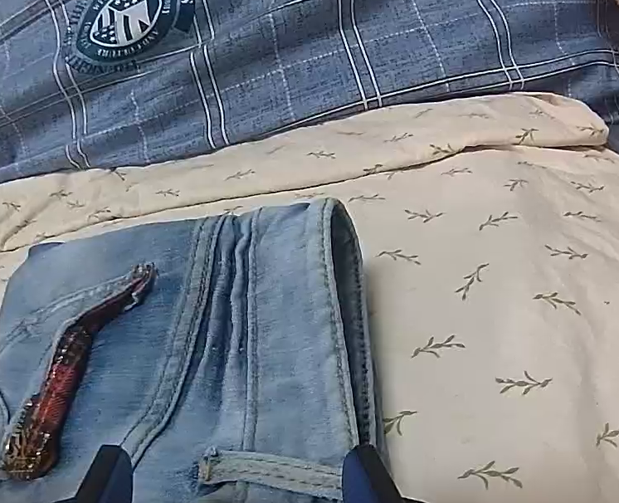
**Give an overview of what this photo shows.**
A folded light-blue denim garment lies on cream fabric printed with small green leafy sprigs. Behind it is a blue plaid fabric with a round emblem near the top left. Two dark gripper tips poke in along the bottom edge.

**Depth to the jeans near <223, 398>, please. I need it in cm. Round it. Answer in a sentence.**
That's 19 centimeters.

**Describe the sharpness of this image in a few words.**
Slightly soft and grainy, but readable.

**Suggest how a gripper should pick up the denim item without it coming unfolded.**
Pinch all the folded layers together and lift slowly, keeping the item level.

